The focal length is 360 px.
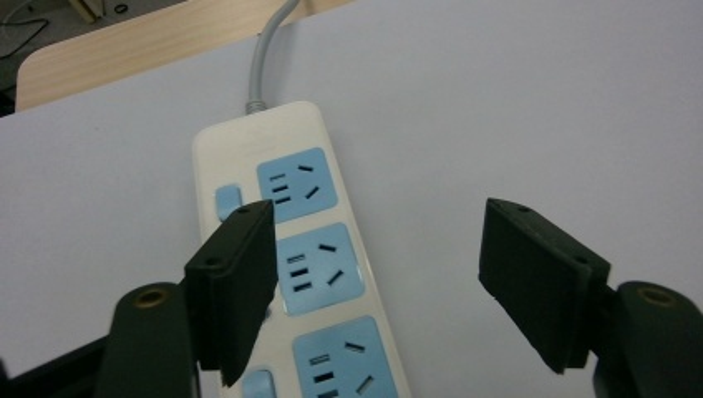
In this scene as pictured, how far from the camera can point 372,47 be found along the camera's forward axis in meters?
0.247

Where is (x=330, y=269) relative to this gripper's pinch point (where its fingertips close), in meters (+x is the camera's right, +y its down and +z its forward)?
(-0.018, 0.022, 0.040)

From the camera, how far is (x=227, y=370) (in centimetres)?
7.2

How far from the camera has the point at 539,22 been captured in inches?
9.67

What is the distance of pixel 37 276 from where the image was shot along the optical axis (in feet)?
0.637

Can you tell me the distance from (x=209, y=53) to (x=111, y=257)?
153 mm

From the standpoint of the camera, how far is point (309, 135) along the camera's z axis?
18.4 centimetres

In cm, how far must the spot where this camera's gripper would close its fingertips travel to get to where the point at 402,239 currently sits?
7.7

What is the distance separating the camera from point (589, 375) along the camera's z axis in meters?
0.155

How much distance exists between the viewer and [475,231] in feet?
0.610

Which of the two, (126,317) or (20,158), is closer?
(126,317)

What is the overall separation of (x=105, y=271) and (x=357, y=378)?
0.149 meters

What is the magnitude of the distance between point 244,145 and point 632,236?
0.201m

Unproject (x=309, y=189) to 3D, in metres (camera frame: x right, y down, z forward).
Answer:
(-0.020, -0.005, 0.170)

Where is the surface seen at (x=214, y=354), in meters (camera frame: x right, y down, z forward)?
(-0.027, 0.030, 0.071)

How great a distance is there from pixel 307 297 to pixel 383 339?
3.5cm

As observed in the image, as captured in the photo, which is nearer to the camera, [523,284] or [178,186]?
[523,284]

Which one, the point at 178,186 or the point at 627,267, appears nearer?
the point at 627,267

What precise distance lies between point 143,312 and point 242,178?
0.389 ft

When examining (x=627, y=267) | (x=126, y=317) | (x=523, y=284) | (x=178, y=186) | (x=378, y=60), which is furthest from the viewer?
(x=378, y=60)

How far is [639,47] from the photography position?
9.06 inches

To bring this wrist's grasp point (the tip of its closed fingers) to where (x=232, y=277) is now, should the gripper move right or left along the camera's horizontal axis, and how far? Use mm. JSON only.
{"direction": "left", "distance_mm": 32}

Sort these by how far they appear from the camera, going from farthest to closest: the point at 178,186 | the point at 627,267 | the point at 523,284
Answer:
the point at 178,186, the point at 627,267, the point at 523,284

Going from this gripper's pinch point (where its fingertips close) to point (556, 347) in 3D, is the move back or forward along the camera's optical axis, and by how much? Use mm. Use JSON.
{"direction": "back", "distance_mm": 40}

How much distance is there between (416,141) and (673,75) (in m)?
0.165

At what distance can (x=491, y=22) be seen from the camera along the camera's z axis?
0.249 metres

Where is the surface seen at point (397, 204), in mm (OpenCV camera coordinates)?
(25, 3, 196)
